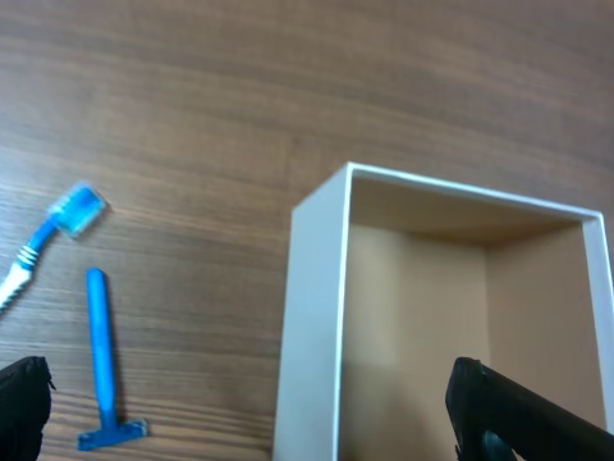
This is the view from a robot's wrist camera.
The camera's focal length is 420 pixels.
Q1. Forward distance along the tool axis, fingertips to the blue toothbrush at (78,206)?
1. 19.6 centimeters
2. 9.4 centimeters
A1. 1

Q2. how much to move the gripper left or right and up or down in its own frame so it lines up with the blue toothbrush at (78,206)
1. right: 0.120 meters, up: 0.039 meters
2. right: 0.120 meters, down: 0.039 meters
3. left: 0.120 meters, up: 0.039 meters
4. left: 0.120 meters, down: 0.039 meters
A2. 4

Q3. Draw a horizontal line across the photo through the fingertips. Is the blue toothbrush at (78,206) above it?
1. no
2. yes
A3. 2

